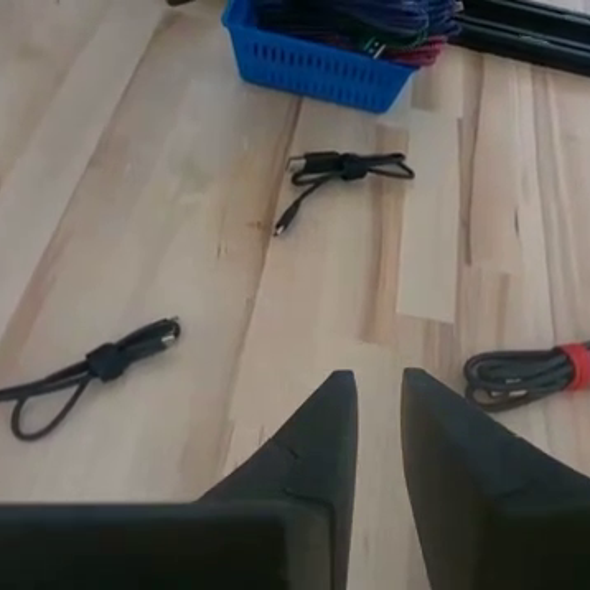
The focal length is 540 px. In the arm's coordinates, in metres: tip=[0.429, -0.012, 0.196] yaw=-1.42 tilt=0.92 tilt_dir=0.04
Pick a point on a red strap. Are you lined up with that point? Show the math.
Red strap: pixel (575, 351)
Where the gripper would land if it went straight down: (291, 536)
Offset right in the picture ≈ 0.174 m
Offset up in the picture ≈ 0.110 m
Picture right, in the arm's axes = (cos(yaw), sin(yaw)) = (cos(-1.42), sin(-1.42)) = (0.150, -0.989)
Picture up, in the arm's axes = (-sin(yaw), cos(yaw)) = (0.989, 0.150)
Move = offset right × picture right + offset up × picture up = 0.174 × (0.150, -0.989) + 0.110 × (0.989, 0.150) = (0.135, -0.156) m
New position = tip + move = (0.429, -0.012) + (0.135, -0.156) = (0.564, -0.168) m
Distance to move = √(0.135² + (-0.156)²) = 0.206 m
Lined up (within 0.02 m)? 0.206 ≥ 0.02, so no
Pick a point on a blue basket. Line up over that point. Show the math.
Blue basket: pixel (309, 68)
Where the gripper would land if it went straight down: (291, 536)
Offset right in the picture ≈ -0.007 m (as if seen from straight overhead; perspective puts the point's pixel right of the landing spot)
Offset up in the picture ≈ 0.332 m
Picture right, in the arm's axes = (cos(yaw), sin(yaw)) = (cos(-1.42), sin(-1.42)) = (0.150, -0.989)
Picture up, in the arm's axes = (-sin(yaw), cos(yaw)) = (0.989, 0.150)
Move = offset right × picture right + offset up × picture up = -0.007 × (0.150, -0.989) + 0.332 × (0.989, 0.150) = (0.327, 0.057) m
New position = tip + move = (0.429, -0.012) + (0.327, 0.057) = (0.756, 0.045) m
Distance to move = √(0.327² + 0.057²) = 0.332 m
Lined up to begin with (within 0.02 m)? 0.332 ≥ 0.02, so no
